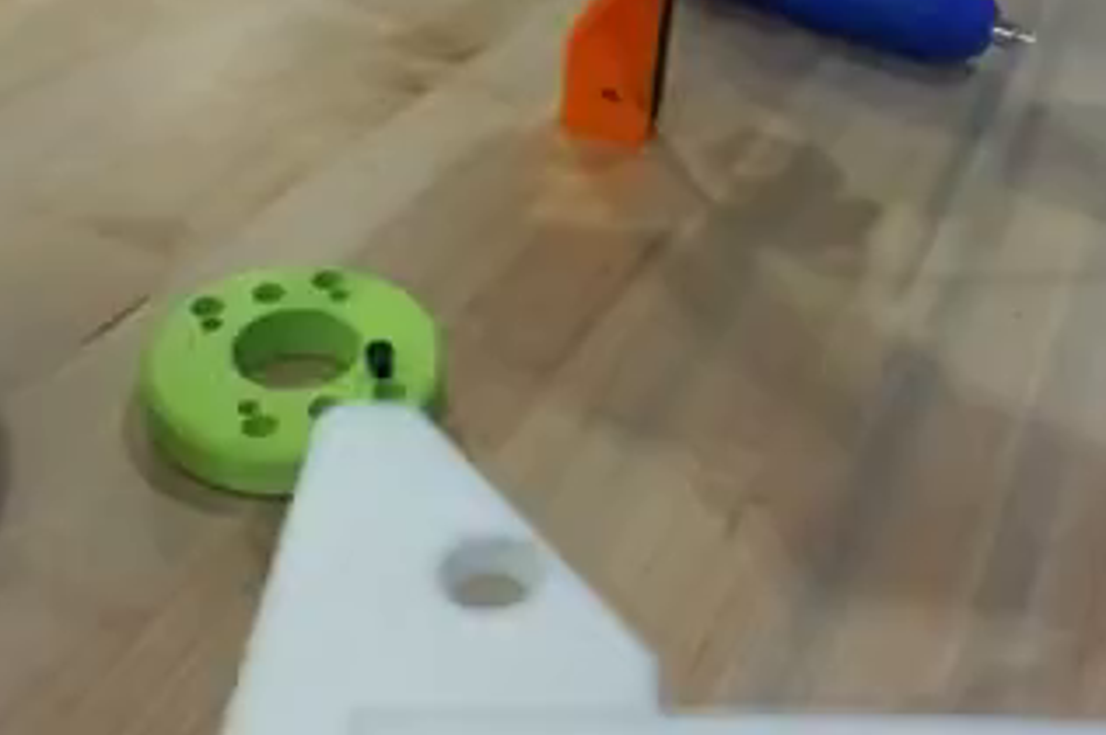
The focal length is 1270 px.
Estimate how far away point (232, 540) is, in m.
0.350
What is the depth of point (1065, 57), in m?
0.660
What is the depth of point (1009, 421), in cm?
42.6
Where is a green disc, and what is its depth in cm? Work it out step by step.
Pixel: (288, 341)
Opposite edges: (159, 439), (409, 297)
Span in the image = sqrt((409 - 159)^2 + (439 - 297)^2) = 288 px
Physical span: about 8.7 cm
Depth = focal length * physical span / span in the image = 1270 * 8.7 / 288 = 38.4 cm
